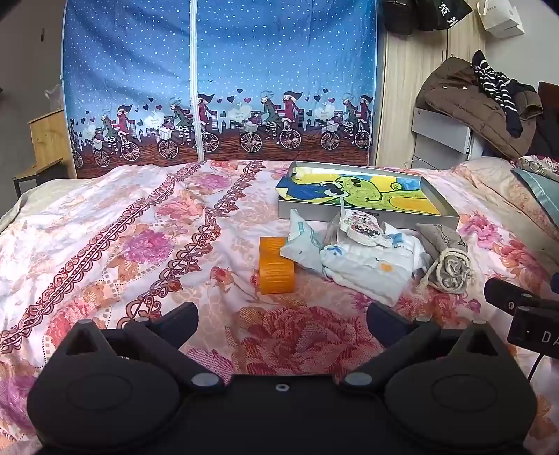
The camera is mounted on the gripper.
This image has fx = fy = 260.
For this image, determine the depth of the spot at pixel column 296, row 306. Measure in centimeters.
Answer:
~28.2 centimeters.
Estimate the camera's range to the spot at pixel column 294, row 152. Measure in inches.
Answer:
~43.8 inches.
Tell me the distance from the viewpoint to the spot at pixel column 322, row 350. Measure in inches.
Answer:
~9.2 inches.
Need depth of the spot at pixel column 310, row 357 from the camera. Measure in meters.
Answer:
~0.228 meters.
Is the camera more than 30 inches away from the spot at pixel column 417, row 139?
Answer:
Yes.
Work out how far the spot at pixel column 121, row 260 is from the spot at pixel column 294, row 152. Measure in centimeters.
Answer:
~94.0 centimeters.
